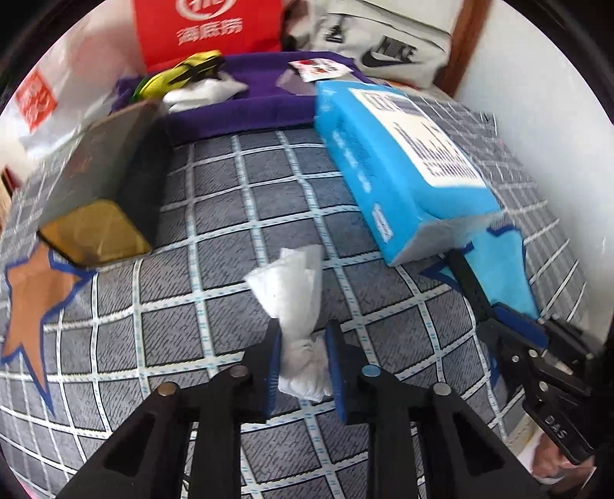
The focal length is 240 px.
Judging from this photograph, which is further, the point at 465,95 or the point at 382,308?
the point at 465,95

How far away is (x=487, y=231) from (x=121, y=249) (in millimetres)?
301

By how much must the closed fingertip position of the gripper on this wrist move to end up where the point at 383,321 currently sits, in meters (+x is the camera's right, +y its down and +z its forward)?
(0.047, -0.002, 0.000)

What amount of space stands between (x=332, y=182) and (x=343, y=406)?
15.6 centimetres

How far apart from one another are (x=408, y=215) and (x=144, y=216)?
0.503 feet

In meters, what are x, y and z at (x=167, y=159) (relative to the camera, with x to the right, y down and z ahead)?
(-0.115, -0.091, 0.161)

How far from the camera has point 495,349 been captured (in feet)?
0.379

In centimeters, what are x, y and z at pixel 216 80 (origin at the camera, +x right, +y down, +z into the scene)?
(-9.6, -20.8, 18.8)

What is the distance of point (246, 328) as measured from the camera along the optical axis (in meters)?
0.124

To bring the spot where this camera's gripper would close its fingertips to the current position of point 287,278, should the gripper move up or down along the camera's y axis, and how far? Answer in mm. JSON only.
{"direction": "up", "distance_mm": 29}

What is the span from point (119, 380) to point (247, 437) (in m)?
0.084

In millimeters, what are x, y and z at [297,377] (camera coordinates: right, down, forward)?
(-2, 51, 101)

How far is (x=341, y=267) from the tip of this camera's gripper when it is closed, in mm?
44

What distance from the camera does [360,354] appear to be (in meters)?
0.091

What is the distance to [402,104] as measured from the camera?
0.149 meters

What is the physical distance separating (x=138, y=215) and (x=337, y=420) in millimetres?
164

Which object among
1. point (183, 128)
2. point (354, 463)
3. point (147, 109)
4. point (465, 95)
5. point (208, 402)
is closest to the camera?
point (208, 402)

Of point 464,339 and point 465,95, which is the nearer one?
point 464,339

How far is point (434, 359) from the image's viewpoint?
4.90 inches

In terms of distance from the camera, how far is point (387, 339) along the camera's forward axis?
5.00 inches

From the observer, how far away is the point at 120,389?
95 mm

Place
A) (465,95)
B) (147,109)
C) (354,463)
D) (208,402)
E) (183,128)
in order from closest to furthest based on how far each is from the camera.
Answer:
(208,402), (354,463), (147,109), (183,128), (465,95)

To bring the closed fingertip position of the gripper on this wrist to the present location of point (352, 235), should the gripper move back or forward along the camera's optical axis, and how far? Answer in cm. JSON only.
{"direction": "forward", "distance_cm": 2.6}

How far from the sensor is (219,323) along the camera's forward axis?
0.405 ft

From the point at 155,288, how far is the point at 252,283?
0.211 ft

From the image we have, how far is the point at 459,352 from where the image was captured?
12.7cm

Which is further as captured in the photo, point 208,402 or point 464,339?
point 464,339
